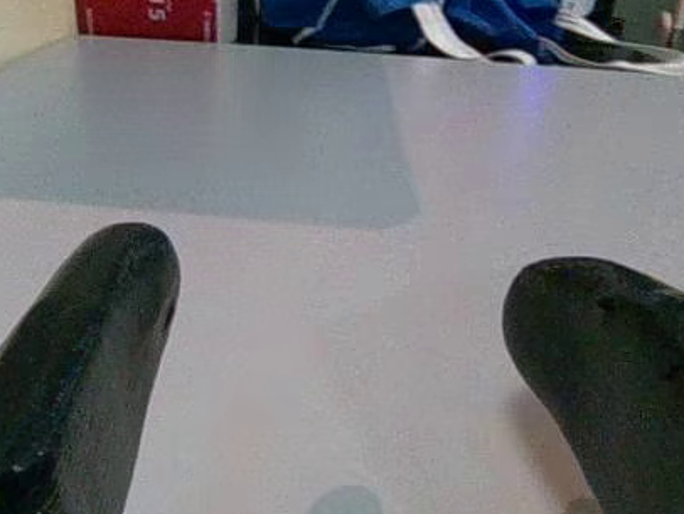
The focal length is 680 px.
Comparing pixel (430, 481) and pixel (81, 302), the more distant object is pixel (430, 481).
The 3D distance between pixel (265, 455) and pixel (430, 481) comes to 5 centimetres.
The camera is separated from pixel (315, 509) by 18 centimetres.
